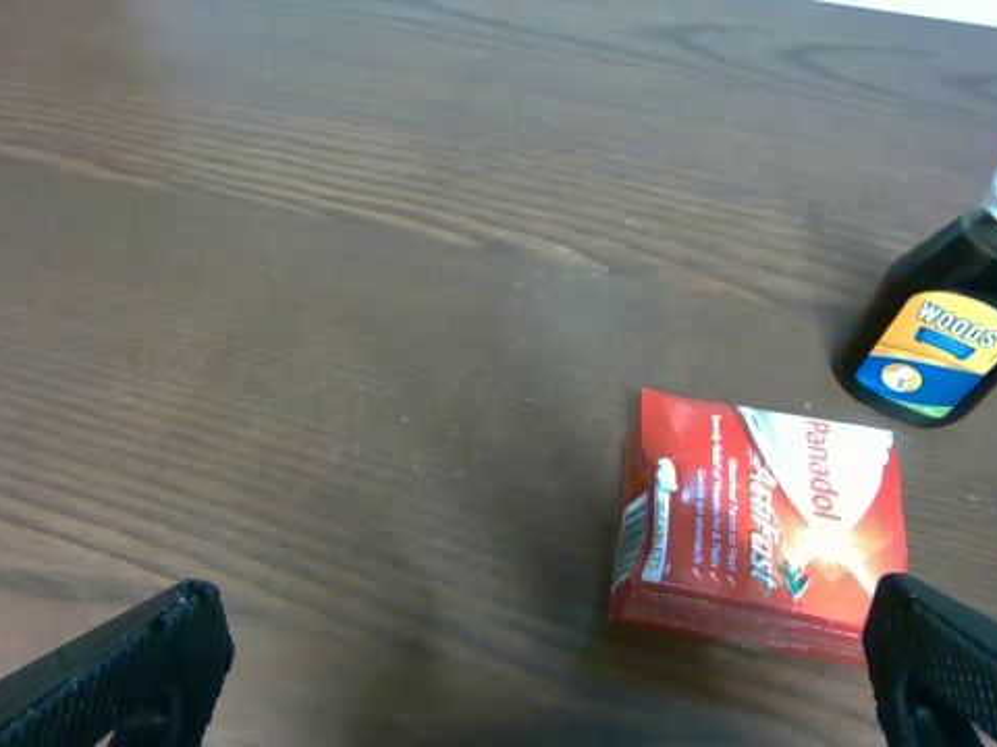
> After the wrist spins the camera 180 degrees about its viewing axis, where does the red box at pixel column 763, row 540 appear, right or left?
A. right B. left
B
> Suppose the bottle at pixel column 952, row 324 is slid to the left in the camera's view while the gripper stays still. Relative to the gripper, is the bottle at pixel column 952, row 324 moving away from it or toward it?
A. away from it B. toward it
B
> Suppose a hand presses on the camera-view left side of the bottle at pixel column 952, row 324 and shoves it sideways; will the bottle at pixel column 952, row 324 go toward the gripper or away from the gripper?
A. away from the gripper B. toward the gripper
A
